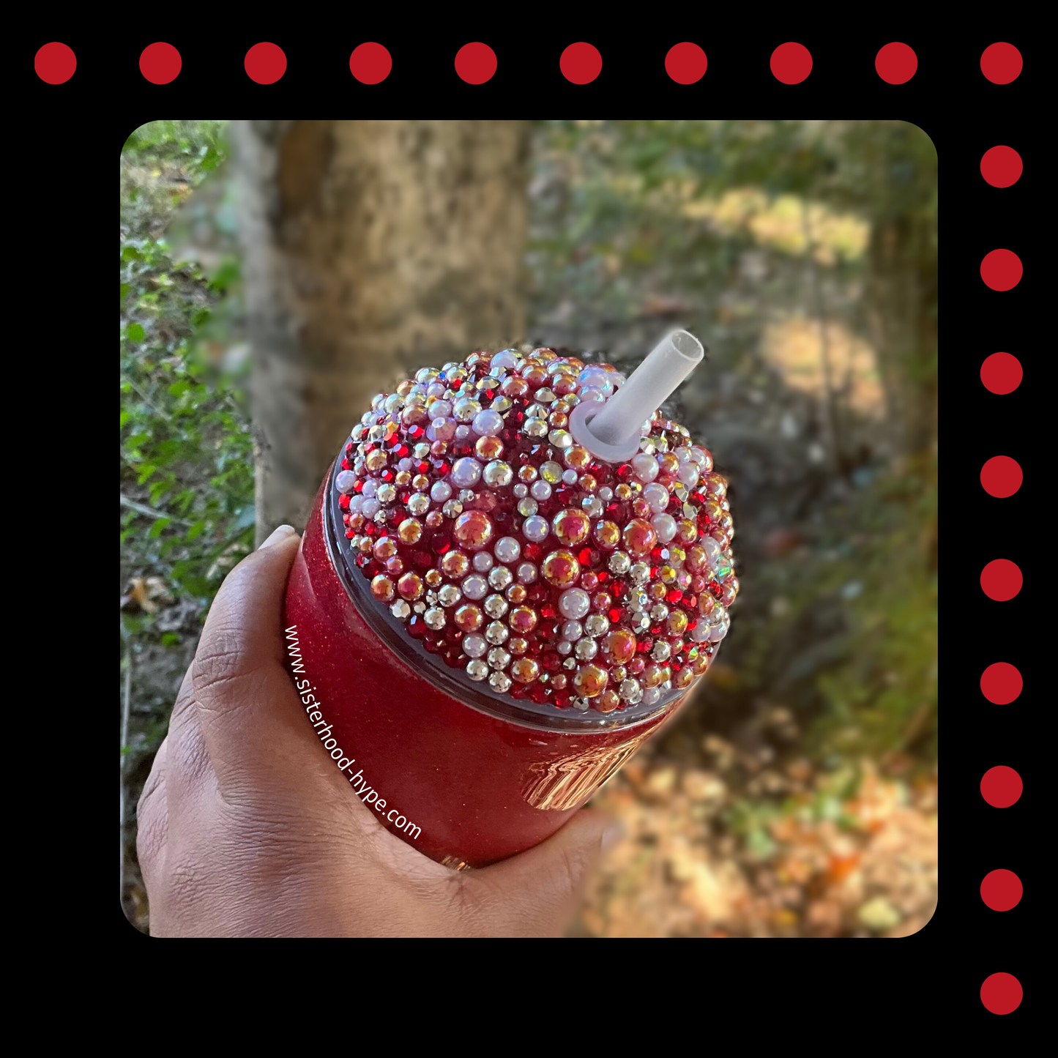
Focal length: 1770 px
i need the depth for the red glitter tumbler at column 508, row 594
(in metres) Its depth is about 0.435 m.
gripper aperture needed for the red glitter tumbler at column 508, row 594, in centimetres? Just about 10.4 cm.
